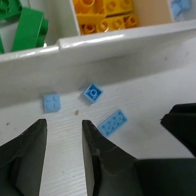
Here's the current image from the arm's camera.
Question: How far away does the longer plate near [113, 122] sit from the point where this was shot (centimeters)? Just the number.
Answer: 23.1

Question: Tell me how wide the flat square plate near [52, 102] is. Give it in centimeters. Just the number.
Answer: 1.7

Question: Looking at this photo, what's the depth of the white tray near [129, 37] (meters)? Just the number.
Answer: 0.140

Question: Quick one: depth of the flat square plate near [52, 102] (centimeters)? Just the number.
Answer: 21.4

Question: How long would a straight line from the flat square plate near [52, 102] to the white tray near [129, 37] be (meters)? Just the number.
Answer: 0.104

